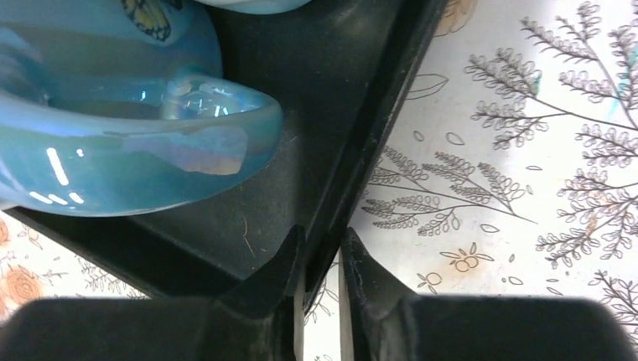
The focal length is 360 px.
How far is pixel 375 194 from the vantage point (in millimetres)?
147

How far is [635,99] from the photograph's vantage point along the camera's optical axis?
11.4cm

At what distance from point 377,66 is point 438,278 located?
0.09 metres

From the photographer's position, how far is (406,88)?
0.402 feet

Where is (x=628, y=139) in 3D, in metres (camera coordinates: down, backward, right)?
(-0.014, -0.116, 0.102)

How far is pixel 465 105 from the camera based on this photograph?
0.13m

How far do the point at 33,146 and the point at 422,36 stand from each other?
0.11 m

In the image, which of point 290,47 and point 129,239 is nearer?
point 290,47

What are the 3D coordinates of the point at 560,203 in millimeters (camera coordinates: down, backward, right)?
(8, -127, 87)

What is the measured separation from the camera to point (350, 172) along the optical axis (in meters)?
0.14

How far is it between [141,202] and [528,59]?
0.412 feet

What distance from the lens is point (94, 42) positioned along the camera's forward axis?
10.3 centimetres

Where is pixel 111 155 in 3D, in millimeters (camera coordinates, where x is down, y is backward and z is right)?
(-5, -77, -44)

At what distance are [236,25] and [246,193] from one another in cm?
6.9

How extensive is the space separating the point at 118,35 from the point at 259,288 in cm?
8.5

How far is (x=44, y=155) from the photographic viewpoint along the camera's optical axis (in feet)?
0.24

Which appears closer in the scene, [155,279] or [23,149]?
[23,149]

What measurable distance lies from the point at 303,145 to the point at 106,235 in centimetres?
11.3

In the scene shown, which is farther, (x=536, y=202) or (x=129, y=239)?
(x=129, y=239)

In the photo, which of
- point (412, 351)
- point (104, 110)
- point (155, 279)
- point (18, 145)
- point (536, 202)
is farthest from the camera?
point (155, 279)

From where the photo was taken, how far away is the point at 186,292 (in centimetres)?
16.9

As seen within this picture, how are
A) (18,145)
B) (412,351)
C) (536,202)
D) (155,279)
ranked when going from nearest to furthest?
(412,351)
(18,145)
(536,202)
(155,279)

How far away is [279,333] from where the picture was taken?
0.06 meters
